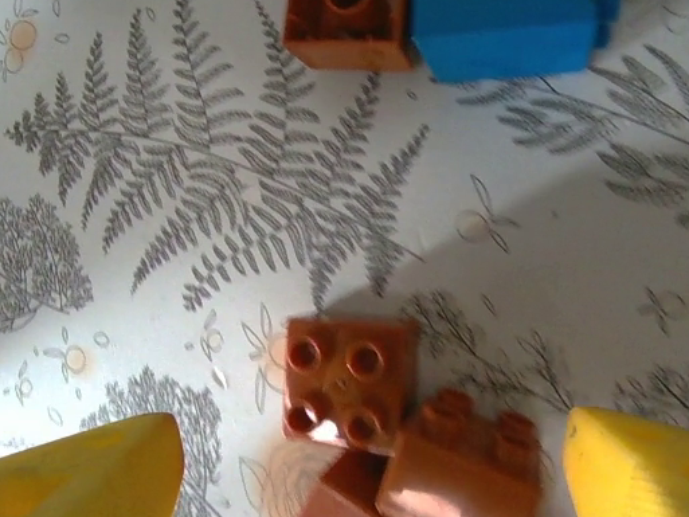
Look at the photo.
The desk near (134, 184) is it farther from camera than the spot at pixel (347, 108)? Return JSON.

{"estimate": true}

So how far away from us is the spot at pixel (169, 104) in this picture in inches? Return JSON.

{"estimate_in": 6.9}

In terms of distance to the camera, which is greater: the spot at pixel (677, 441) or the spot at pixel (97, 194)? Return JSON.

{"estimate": "spot at pixel (97, 194)"}

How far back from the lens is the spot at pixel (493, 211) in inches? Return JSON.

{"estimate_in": 5.5}

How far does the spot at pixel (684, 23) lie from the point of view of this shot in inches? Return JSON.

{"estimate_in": 4.8}

